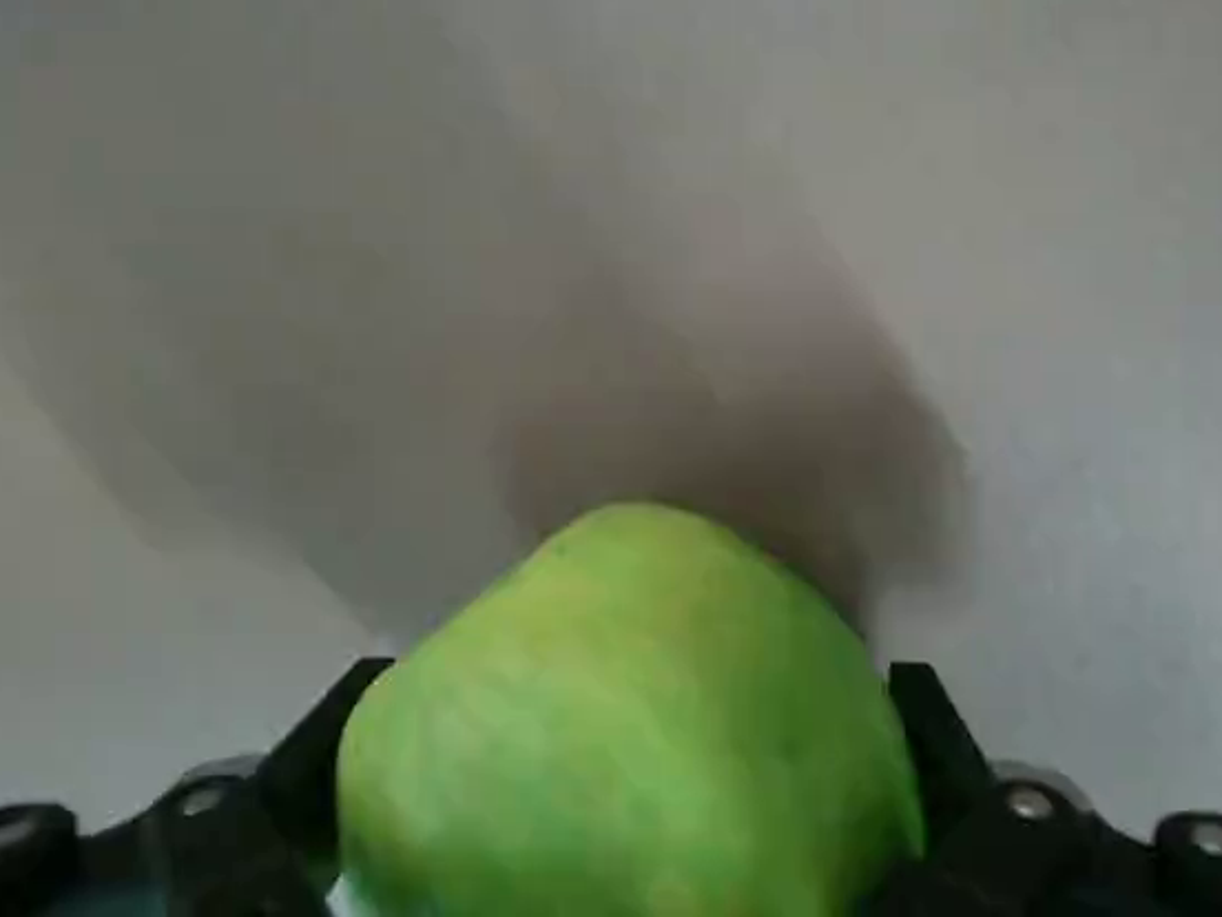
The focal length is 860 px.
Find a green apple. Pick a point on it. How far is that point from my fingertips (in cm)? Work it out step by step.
Where the fingertips would meet: at (651, 676), depth ≈ 15.6 cm
Green apple: at (651, 727), depth ≈ 9.9 cm
Forward = object depth - fingertip depth = 9.9 - 15.6 = -5.7 cm
Right of the fingertips ≈ 0.3 cm
Down from the fingertips ≈ -1.3 cm
Straight-line distance = sqrt(forward^2 + right^2 + down^2) = sqrt((-5.7)^2 + 0.3^2 + (-1.3)^2) = 5.9 cm
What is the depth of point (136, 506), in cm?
17.1
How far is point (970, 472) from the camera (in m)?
0.152
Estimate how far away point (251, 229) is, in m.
0.154
